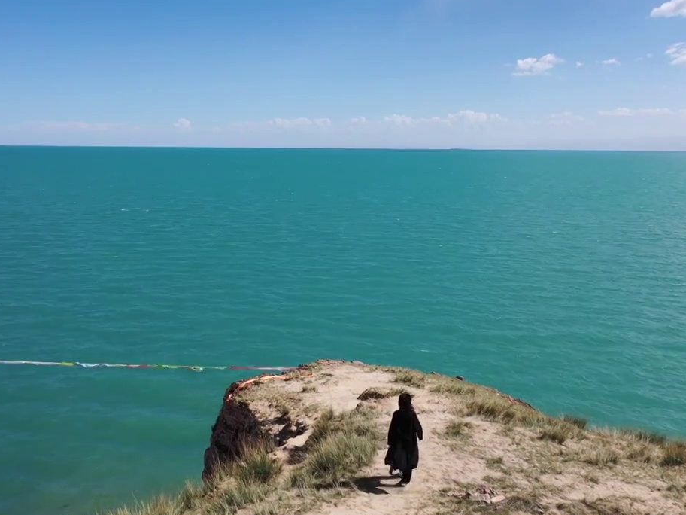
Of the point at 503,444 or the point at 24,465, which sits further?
the point at 24,465

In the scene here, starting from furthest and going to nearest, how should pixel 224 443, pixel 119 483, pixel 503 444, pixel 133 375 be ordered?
1. pixel 133 375
2. pixel 119 483
3. pixel 224 443
4. pixel 503 444

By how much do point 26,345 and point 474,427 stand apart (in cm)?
2639

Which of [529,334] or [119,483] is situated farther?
[529,334]

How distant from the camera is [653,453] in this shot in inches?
531

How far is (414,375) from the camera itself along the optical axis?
60.4 feet

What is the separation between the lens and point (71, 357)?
29.8 m

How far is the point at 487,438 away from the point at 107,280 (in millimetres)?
36925

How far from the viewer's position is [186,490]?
11923mm

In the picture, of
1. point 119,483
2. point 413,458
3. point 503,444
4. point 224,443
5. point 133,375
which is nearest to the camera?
point 413,458

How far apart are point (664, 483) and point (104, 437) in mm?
20120

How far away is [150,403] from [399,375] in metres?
13.7

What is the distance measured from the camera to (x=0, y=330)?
32.4 m

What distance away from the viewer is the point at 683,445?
45.8 ft

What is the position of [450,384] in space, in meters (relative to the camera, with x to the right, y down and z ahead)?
(3.30, 3.90, 17.89)

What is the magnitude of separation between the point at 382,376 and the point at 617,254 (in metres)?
45.5

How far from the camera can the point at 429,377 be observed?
18784 mm

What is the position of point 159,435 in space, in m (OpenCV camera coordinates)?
(-7.72, 7.49, 23.71)

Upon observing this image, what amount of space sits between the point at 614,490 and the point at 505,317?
89.7 feet

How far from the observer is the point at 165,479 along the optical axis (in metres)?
20.9

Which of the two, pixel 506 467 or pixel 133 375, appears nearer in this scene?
pixel 506 467

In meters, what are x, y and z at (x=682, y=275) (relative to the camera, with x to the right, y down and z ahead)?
(27.55, 1.51, 48.45)

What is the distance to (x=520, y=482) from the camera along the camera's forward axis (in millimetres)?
11606
